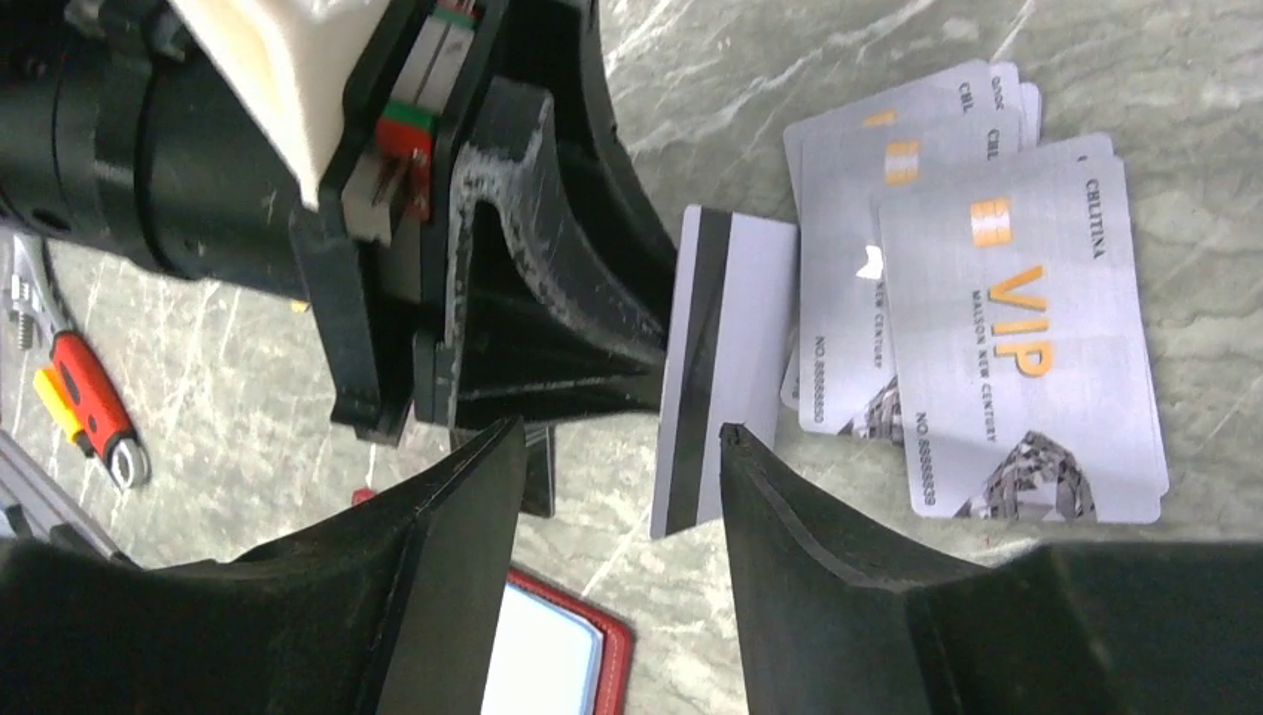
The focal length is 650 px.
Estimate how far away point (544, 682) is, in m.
0.25
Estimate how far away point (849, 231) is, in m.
0.18
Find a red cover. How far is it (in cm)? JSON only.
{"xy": [615, 656], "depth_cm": 23.3}
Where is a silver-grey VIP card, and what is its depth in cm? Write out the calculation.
Pixel: (1032, 440)
Edge pixels: (995, 176), (1043, 518)
Size in pixels = √((1043 - 995)² + (518 - 176)²) = 345 px
True size ≈ 8.6 cm
Distance from the camera = focal length × true size / size in pixels = 650 × 8.6 / 345 = 16.2 cm
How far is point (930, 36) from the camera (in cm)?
17.0
